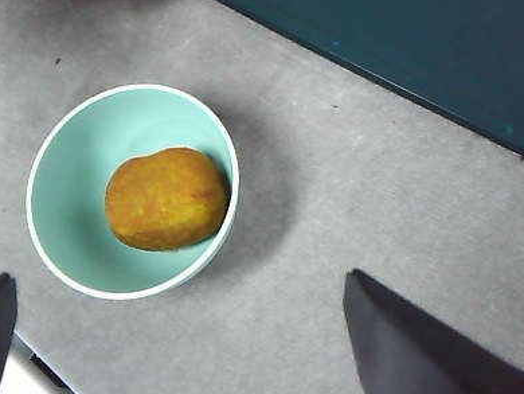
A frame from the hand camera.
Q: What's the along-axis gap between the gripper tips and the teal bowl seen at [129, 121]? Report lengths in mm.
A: 247 millimeters.
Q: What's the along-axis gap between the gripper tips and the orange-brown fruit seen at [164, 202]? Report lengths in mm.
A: 188 millimeters.
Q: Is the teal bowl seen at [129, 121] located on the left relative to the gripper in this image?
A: Yes.
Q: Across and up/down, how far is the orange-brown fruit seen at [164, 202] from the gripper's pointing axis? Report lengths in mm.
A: Left by 9 millimeters; down by 74 millimeters.
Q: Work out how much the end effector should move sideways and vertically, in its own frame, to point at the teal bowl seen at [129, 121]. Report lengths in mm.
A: Left by 31 millimeters; down by 48 millimeters.
